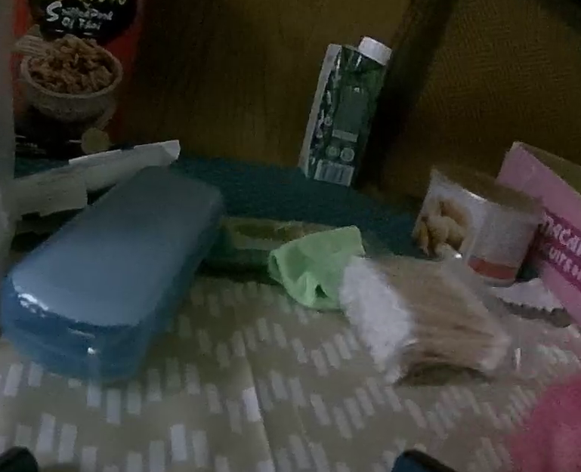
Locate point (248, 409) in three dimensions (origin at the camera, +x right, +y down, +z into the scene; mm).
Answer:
(-13, 58, 181)

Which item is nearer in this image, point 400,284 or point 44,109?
point 400,284

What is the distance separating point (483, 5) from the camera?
496mm

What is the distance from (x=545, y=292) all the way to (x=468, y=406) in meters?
0.177

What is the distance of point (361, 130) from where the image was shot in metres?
0.466

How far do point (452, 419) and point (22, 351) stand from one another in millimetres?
161

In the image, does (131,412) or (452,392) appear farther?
(452,392)

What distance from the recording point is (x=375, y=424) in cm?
19.4

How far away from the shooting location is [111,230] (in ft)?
0.649

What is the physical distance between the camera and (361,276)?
238mm

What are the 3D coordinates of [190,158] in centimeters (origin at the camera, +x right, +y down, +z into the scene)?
(-7.5, -6.0, 42.5)

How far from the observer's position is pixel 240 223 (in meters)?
0.292

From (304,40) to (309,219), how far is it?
20.2 centimetres

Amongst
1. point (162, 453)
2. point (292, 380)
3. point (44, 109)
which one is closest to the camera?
point (162, 453)

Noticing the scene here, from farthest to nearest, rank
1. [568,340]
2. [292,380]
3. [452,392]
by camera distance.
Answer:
[568,340] → [452,392] → [292,380]

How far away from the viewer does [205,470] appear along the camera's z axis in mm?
152

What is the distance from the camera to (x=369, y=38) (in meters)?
0.497

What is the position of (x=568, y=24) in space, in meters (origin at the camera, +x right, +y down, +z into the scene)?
(0.298, -0.233, 0.517)

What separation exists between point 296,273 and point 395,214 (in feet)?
0.652

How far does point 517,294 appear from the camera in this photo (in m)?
0.347

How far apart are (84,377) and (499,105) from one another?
1.640 ft

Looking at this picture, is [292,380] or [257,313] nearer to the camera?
[292,380]

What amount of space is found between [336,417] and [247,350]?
0.145ft
